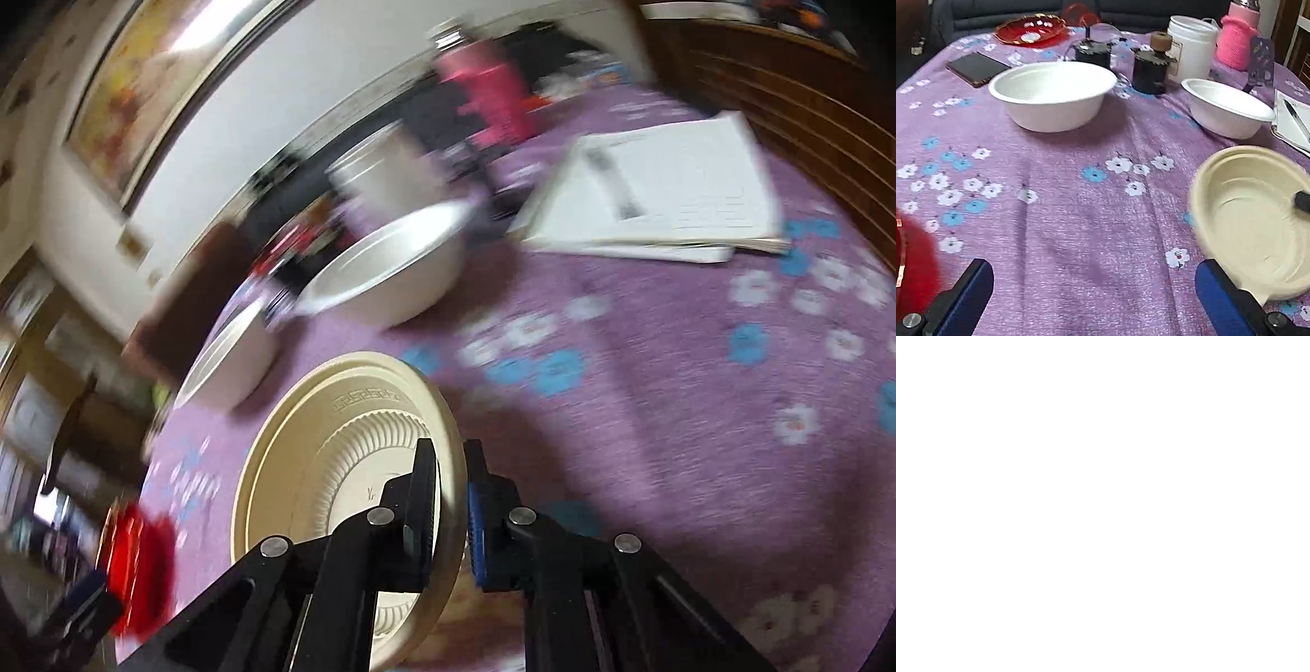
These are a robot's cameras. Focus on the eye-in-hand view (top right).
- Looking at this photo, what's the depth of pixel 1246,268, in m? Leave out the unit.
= 0.194
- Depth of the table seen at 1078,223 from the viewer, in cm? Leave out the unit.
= 23.8
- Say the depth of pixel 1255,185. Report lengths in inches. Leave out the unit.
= 10.0
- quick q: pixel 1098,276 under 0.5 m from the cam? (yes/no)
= Yes
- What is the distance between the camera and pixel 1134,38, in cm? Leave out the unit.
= 58.1
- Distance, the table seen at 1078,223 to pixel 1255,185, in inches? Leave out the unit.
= 7.2
